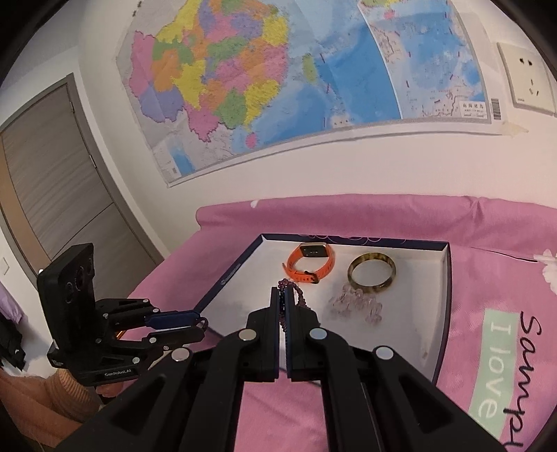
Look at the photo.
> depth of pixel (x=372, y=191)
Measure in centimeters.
~31.7 centimeters.
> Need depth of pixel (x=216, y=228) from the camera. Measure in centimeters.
~57.6 centimeters.
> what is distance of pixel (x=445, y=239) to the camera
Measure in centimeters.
~24.9 centimeters.
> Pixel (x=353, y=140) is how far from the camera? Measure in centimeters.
~28.2 centimeters.
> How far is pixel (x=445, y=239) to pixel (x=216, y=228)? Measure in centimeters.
~53.6 centimeters.
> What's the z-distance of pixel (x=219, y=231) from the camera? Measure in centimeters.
~55.0 centimeters.
